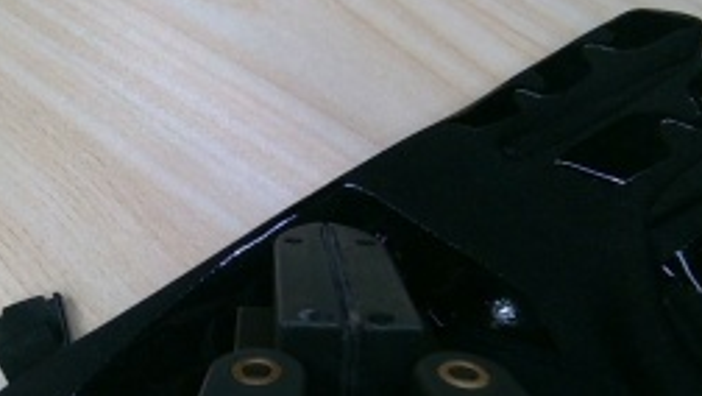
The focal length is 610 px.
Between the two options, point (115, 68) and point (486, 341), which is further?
point (115, 68)

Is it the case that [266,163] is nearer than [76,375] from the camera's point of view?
No

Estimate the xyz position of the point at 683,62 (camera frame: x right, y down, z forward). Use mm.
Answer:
(66, -27, 133)

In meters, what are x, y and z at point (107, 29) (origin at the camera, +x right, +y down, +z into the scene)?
(-0.058, -0.040, 0.139)

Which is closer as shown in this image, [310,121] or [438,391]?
[438,391]

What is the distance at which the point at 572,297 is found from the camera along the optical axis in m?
0.10

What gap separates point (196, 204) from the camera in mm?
124

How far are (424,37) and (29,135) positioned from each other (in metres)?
0.09

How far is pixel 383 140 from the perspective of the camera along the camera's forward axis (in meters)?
0.13

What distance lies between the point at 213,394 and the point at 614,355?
2.51 inches

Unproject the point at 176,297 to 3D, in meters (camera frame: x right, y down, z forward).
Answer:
(-0.027, 0.016, 0.092)

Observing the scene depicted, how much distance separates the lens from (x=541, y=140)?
0.12 metres

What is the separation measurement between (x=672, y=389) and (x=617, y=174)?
0.129ft

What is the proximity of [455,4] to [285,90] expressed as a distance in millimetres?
47

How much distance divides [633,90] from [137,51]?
0.345 feet

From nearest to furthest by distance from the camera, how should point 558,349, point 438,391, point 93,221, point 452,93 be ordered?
point 438,391
point 558,349
point 93,221
point 452,93

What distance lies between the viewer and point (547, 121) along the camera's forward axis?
123 mm

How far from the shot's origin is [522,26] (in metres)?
0.15

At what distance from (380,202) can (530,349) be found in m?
0.03

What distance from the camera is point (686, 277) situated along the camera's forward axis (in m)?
0.10

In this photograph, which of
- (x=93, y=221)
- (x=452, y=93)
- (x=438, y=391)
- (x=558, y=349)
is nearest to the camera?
(x=438, y=391)

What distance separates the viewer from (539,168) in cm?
11.7

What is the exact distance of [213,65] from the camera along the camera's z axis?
138 mm
